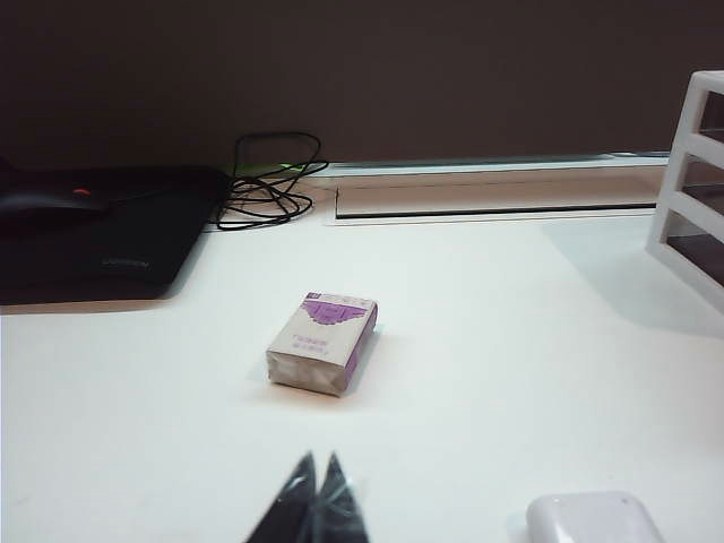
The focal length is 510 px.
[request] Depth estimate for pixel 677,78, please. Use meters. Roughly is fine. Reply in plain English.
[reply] From where the picture was taken, pixel 677,78 is about 0.63 m away.
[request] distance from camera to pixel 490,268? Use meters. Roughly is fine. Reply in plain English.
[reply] Pixel 490,268 sits 0.47 m from the camera.
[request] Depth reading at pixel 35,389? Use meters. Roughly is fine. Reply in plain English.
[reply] The distance between the camera and pixel 35,389 comes out to 0.35 m.
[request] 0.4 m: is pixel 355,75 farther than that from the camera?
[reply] yes
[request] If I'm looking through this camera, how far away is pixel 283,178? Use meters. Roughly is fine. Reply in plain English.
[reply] Pixel 283,178 lies at roughly 0.69 m from the camera.
